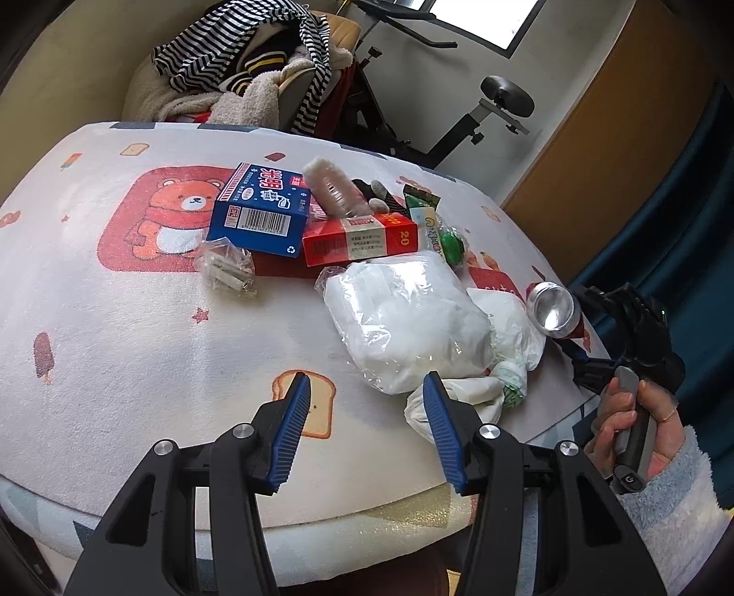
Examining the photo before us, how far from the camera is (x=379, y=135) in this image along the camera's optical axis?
83.0cm

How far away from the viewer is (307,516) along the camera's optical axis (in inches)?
4.90

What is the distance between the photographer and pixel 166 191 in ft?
0.765

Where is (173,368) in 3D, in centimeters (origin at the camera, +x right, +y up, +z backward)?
(-12.1, -4.0, -14.5)

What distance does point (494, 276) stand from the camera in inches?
14.31

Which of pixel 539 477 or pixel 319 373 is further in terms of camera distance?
pixel 319 373

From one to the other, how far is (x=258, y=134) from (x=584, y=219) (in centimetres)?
76.8

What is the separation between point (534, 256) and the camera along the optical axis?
1.643ft

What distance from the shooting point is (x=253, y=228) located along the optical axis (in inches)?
7.98

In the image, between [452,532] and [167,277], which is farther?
[167,277]

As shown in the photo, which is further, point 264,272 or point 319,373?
point 264,272

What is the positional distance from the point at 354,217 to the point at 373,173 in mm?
221

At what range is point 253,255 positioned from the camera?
22.7 cm

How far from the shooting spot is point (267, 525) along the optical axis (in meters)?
0.113

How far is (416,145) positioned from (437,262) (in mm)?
1192

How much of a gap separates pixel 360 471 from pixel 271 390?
76 mm

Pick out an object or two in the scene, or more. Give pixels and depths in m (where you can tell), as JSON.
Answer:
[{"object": "white plastic bag", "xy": [403, 317], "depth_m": 0.163}, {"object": "table", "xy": [114, 321]}]

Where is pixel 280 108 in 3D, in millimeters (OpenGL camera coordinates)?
(-190, 441, -502)
